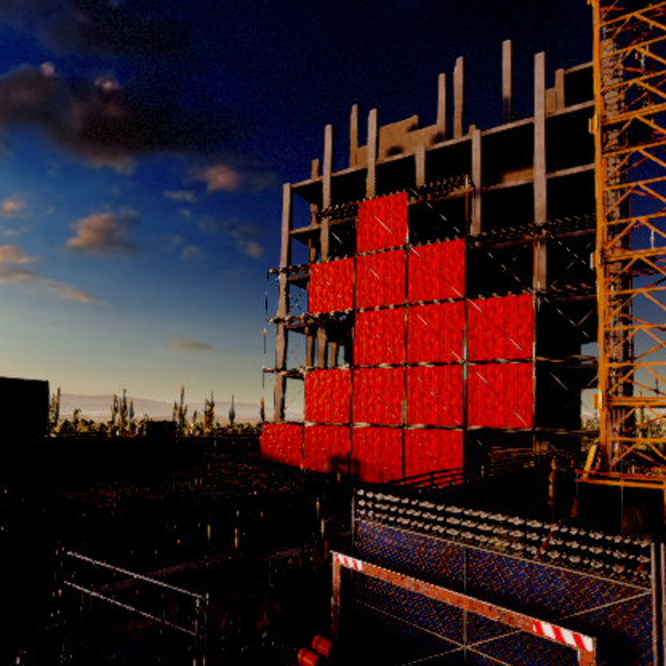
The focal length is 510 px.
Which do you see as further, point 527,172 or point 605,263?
point 527,172

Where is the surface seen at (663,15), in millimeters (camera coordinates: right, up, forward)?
(12814, 12161, 20984)

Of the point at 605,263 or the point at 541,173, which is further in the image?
the point at 541,173

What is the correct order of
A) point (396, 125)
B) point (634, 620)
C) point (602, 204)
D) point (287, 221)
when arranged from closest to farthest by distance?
1. point (634, 620)
2. point (602, 204)
3. point (287, 221)
4. point (396, 125)

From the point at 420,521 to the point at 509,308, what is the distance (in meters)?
23.2

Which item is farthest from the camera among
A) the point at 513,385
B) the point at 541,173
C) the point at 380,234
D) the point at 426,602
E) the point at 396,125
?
the point at 396,125

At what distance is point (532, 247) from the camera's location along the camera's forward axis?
33.6 m

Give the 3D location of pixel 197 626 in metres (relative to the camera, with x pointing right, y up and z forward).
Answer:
(-1.71, -3.76, 6.24)

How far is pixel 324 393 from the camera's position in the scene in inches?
1438

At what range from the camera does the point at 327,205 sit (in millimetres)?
41726

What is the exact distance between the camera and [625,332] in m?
32.4

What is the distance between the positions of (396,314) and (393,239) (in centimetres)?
526

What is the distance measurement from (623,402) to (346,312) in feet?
71.4

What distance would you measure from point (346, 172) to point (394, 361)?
1662 cm

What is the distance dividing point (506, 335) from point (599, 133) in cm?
1341

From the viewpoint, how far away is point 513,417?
29.3 meters

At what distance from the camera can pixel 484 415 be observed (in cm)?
3022

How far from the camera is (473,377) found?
31006 millimetres

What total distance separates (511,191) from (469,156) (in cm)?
536

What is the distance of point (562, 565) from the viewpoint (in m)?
4.94

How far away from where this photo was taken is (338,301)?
3723 cm

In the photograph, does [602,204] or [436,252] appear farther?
[436,252]

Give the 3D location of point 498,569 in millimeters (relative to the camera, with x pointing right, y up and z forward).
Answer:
(1855, -2622, 5464)
